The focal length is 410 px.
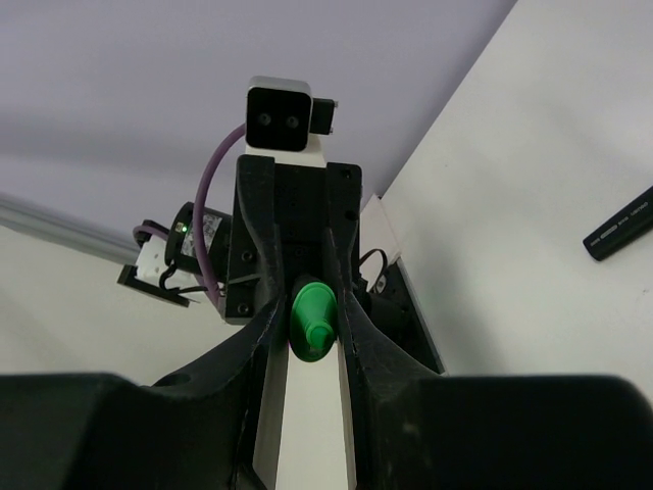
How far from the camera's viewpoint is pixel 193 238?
0.303 metres

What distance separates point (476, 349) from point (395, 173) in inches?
15.88

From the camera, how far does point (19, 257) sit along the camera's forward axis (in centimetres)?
74.5

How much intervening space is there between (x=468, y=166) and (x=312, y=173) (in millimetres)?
334

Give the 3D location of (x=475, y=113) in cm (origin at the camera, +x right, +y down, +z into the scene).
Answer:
(19.8, -18.0, 54.0)

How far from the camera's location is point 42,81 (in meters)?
0.563

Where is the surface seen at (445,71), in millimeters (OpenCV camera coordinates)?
(181, -273, 621)

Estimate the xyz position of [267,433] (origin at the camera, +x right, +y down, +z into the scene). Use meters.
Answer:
(-0.015, 0.046, 0.101)

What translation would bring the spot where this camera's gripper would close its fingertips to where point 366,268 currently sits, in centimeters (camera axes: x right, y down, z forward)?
(6.7, 1.4, 49.8)

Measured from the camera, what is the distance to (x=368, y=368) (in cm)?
7.8

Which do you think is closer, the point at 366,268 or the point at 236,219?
the point at 236,219

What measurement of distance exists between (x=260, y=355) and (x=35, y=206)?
2.526 ft

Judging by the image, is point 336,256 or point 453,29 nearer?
point 336,256

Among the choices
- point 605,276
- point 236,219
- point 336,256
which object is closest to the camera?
point 336,256

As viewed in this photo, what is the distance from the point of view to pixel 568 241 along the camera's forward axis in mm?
347

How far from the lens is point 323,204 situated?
237mm

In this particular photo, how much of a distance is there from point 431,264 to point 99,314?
0.717 metres

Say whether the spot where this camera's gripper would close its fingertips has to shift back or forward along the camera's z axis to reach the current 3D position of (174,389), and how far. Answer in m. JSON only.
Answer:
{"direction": "back", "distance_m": 0.090}

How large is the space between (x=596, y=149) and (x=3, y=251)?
0.921m

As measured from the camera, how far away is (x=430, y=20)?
0.575 metres

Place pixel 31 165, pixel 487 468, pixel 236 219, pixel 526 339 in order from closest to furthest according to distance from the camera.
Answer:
pixel 487 468 < pixel 236 219 < pixel 526 339 < pixel 31 165

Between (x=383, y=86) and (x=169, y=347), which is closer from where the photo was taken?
(x=383, y=86)

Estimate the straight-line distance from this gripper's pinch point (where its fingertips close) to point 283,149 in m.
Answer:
0.150

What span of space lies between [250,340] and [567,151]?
396 mm

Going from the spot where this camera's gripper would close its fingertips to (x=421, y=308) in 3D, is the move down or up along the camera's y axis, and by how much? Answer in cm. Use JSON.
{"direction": "down", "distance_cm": 5.6}

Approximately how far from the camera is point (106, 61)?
558mm

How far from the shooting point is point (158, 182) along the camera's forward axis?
0.683m
